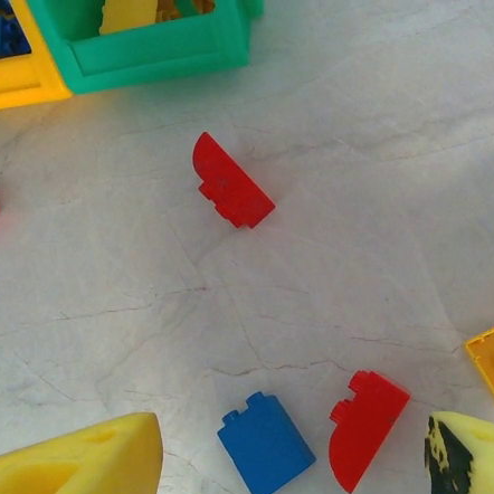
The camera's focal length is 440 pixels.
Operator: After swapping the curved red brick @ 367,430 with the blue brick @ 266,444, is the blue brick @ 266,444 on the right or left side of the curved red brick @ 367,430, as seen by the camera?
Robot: right
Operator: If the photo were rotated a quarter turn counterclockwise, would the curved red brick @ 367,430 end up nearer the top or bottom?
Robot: top
